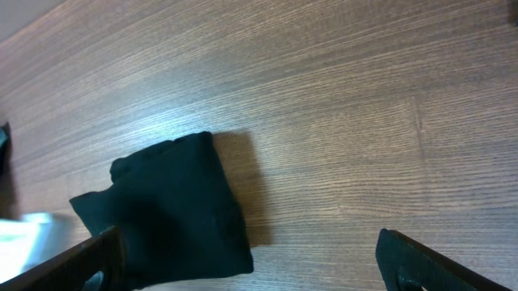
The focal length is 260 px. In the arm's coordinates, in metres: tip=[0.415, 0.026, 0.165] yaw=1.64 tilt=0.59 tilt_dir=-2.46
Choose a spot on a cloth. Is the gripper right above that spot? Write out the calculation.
Cloth: pixel (170, 204)
Where the gripper would land: (321, 187)
Offset right in the picture ≈ -0.152 m
Offset up in the picture ≈ -0.023 m
Picture right, in the arm's axes = (cos(yaw), sin(yaw)) = (cos(1.64), sin(1.64)) = (-0.069, 0.998)
Picture up, in the arm's axes = (-sin(yaw), cos(yaw)) = (-0.998, -0.069)
Move = offset right * picture right + offset up * picture up = -0.152 * (-0.069, 0.998) + (-0.023) * (-0.998, -0.069) = (0.033, -0.150) m
Target = tip + move = (0.415, 0.026) + (0.033, -0.150) = (0.448, -0.124) m
Length of the move = sqrt(0.033^2 + (-0.150)^2) = 0.154 m
Lined up (within 0.02 m)? 0.154 >= 0.02, so no
